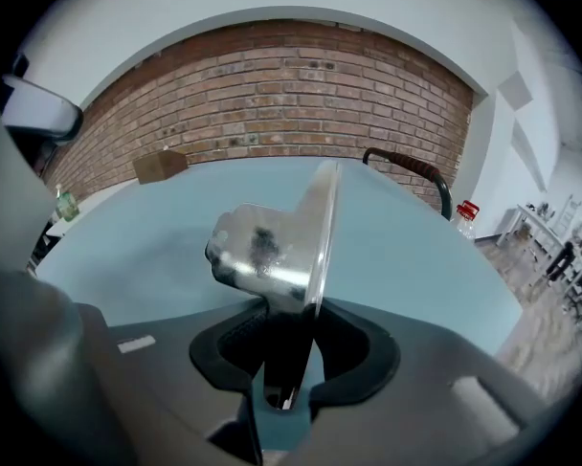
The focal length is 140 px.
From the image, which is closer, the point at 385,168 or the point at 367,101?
the point at 367,101

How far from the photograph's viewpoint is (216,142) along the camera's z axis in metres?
0.59

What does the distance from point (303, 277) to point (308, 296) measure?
14 millimetres

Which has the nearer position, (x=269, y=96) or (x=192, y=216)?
(x=192, y=216)

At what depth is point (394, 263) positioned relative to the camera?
149mm

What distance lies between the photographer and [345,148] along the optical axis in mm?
620

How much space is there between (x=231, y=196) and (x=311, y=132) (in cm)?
52.8

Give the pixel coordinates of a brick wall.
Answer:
[274,81]

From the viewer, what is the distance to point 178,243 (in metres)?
0.18

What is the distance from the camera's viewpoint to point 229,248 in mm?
95

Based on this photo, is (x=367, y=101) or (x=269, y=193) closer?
(x=269, y=193)

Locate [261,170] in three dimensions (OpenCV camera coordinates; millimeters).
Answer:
(-98, -207, 451)

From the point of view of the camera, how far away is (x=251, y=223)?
0.10 meters

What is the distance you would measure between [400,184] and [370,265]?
88.1 cm

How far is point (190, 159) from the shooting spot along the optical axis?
623 millimetres

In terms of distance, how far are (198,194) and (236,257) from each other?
1.038ft

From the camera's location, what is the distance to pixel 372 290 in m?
0.13

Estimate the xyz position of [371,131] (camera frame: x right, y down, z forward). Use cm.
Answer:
(39.7, -49.8, 55.9)
